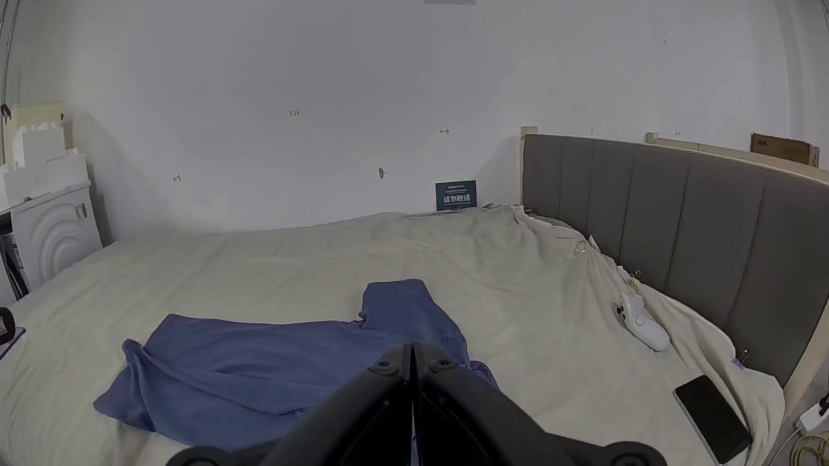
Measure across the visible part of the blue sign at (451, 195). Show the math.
True span ≈ 17.1 cm
Edges: (436, 197), (475, 194)
Span in pixels = sqrt((475 - 436)^2 + (197 - 194)^2) = 39 px
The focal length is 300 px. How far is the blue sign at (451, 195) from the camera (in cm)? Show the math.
Depth = focal length * true span / span in pixels = 300 * 17.1 / 39 = 131.5 cm
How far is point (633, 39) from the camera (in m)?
1.15
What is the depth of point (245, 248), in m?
0.93
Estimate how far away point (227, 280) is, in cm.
69.3
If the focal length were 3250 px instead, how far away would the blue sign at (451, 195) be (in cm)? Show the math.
Depth = focal length * true span / span in pixels = 3250 * 17.1 / 39 = 1425.0 cm
